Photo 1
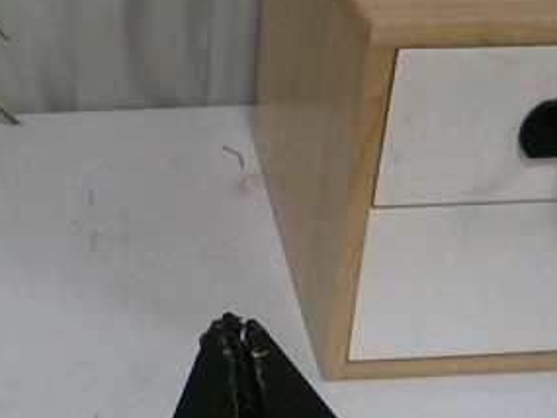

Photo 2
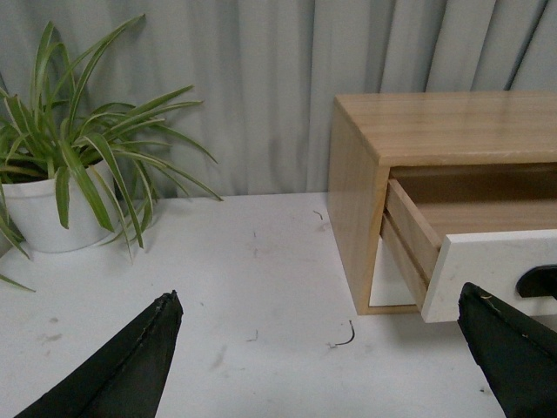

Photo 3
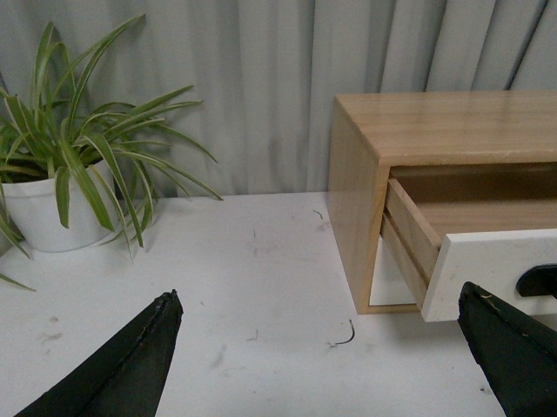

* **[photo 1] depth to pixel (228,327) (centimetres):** 9.7
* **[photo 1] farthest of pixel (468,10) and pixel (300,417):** pixel (468,10)
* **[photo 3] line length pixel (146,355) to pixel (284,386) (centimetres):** 29.6
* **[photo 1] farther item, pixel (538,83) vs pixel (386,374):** pixel (386,374)
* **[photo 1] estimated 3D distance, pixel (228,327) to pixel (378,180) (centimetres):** 26.5
